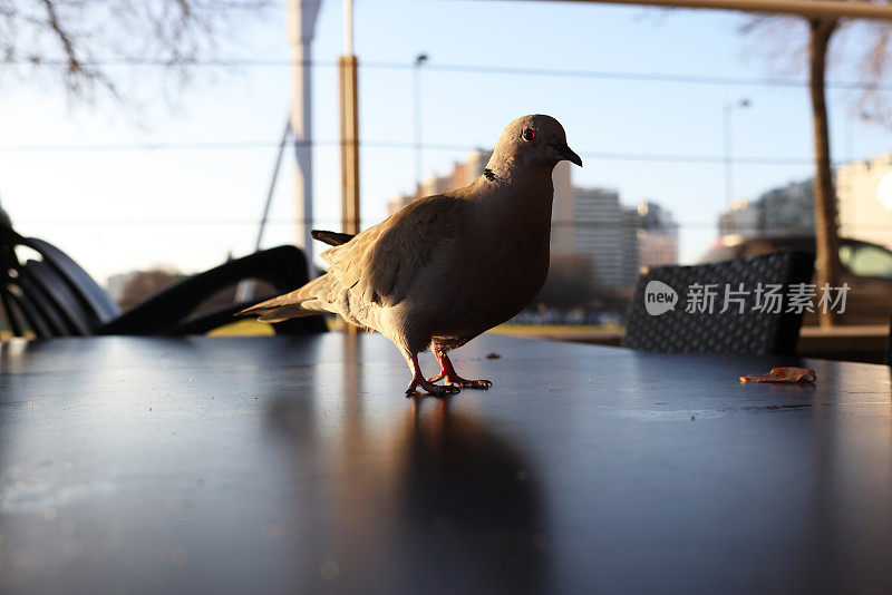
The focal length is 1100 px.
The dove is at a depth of 827 millimeters.
